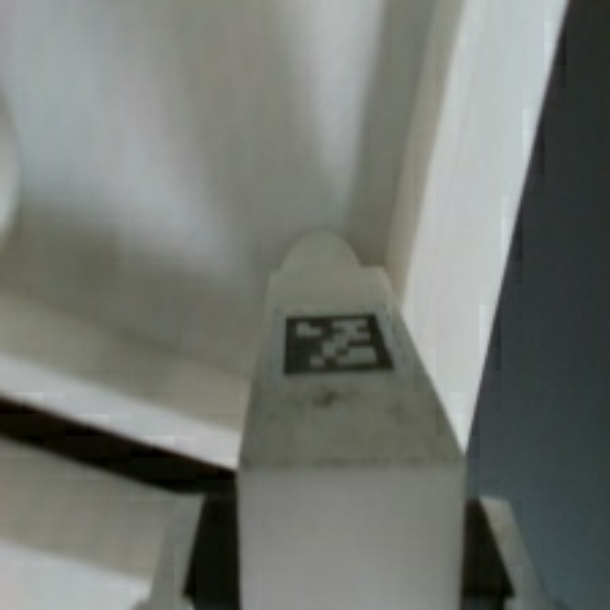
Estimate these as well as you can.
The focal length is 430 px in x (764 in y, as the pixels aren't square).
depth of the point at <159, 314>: 13.5 cm
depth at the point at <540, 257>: 15.3 cm
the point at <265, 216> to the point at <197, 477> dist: 5.6 cm
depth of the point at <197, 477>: 14.8 cm
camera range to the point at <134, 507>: 12.8 cm
